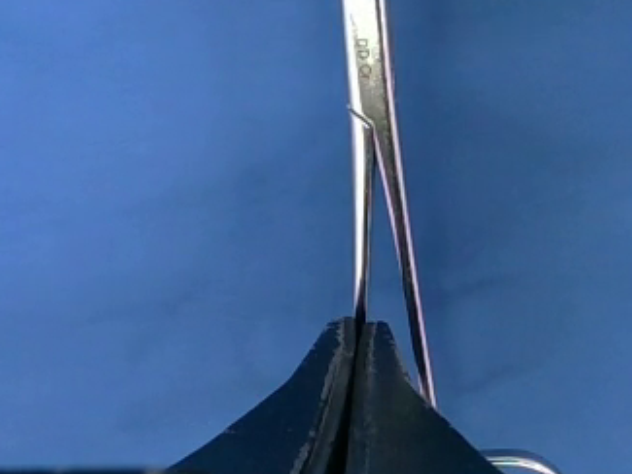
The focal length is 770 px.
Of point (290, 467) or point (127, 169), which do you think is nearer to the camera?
point (290, 467)

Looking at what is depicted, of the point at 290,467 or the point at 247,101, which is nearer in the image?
the point at 290,467

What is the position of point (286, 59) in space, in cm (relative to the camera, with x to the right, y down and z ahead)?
(-0.6, -4.1, 17.8)

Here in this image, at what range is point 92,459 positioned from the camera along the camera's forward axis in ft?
0.71

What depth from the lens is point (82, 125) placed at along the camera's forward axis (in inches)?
7.26

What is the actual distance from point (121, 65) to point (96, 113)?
13mm

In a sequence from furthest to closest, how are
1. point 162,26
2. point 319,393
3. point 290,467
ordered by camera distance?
point 162,26, point 319,393, point 290,467

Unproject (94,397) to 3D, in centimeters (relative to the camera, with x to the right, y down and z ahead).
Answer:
(-5.8, 4.3, 20.9)

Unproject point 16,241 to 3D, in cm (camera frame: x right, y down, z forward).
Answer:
(-7.3, 0.1, 19.4)

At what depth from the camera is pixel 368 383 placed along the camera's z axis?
106 mm

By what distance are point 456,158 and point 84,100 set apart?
0.09m

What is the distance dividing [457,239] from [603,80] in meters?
0.05

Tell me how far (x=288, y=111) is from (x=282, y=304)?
0.05 meters

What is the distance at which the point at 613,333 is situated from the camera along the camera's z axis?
0.20 meters

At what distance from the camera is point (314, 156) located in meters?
0.18

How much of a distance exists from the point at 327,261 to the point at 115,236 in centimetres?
5.2

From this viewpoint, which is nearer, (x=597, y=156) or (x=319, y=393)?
(x=319, y=393)

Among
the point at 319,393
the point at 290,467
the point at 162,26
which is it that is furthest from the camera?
the point at 162,26

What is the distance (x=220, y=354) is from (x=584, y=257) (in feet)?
0.32

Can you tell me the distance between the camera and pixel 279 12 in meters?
0.17

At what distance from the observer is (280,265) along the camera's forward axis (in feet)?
0.64

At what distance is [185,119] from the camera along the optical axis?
183 mm

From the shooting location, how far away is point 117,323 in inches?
7.93
